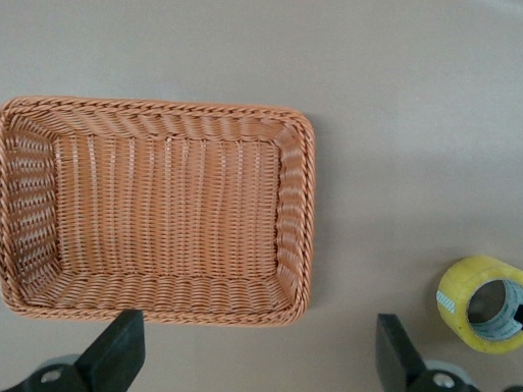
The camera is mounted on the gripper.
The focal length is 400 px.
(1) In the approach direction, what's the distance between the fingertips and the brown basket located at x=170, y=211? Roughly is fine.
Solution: 13 inches more.
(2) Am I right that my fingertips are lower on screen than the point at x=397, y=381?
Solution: No.
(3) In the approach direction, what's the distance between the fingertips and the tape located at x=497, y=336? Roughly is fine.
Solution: 12 inches more.
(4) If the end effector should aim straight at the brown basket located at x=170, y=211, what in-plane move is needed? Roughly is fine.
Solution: Just 5 inches to the left and 0 inches up.
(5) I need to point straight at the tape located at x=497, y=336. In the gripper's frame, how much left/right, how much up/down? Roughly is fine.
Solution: The sideways and vertical offset from the gripper's axis to the tape located at x=497, y=336 is 11 inches to the right and 6 inches down.
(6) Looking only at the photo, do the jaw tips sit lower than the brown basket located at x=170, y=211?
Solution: Yes.
